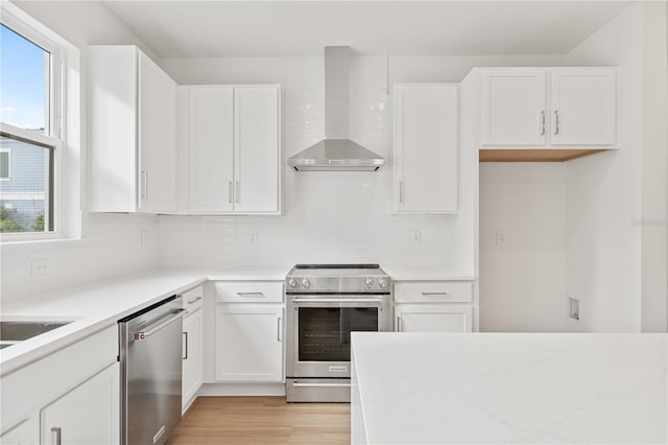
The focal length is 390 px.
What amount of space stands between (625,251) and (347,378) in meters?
2.10

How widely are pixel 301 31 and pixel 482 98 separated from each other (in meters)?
1.45

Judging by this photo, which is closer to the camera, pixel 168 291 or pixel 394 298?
pixel 168 291

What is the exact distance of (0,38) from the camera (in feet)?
6.37

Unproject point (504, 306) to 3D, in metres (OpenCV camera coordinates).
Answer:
(1.50, 0.74, 3.42)

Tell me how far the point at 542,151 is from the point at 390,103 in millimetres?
1258

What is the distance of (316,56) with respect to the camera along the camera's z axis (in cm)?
342

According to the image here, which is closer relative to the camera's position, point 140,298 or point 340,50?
point 140,298

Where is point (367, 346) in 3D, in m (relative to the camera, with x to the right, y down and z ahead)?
(0.09, 0.35, 1.09)

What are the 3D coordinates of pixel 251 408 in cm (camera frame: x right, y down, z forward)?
(-59, 133, 278)

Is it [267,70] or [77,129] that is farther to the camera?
[267,70]

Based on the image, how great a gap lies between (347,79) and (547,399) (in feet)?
9.78

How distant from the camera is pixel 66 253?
7.16 feet

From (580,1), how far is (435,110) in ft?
3.68

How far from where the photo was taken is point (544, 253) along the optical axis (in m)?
3.39

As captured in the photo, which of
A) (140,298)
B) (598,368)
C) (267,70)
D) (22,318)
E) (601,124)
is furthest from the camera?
(267,70)

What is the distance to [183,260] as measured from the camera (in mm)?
3465

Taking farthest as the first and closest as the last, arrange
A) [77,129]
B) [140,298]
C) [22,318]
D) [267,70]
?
[267,70], [77,129], [140,298], [22,318]

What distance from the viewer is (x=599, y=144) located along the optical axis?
277cm

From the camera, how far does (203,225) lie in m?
3.48

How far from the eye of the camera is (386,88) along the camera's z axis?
343cm

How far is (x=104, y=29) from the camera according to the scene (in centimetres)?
259

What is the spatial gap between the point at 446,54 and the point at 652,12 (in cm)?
140
